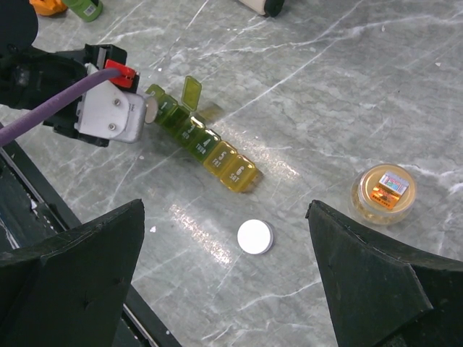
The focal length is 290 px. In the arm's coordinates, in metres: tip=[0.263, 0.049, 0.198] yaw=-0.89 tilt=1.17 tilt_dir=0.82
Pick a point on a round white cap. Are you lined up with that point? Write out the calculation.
Round white cap: pixel (255, 233)
Going straight down, the gripper lands at: (286, 231)
Gap right in the image: about -0.034 m
Gap up in the image: about -0.002 m
Image right, in the arm's axes = (cos(yaw), sin(yaw)) = (cos(-0.89), sin(-0.89)) = (0.629, -0.777)
Image up, in the arm's axes = (-sin(yaw), cos(yaw)) = (0.777, 0.629)
Move = gap right * image right + gap up * image up = -0.034 * (0.629, -0.777) + (-0.002) * (0.777, 0.629) = (-0.023, 0.025) m
Goal = tip + move = (0.263, 0.049) + (-0.023, 0.025) = (0.240, 0.074) m
Length of the move = sqrt((-0.023)^2 + 0.025^2) = 0.034 m
Lined up (within 0.02 m)? 0.034 >= 0.02, so no
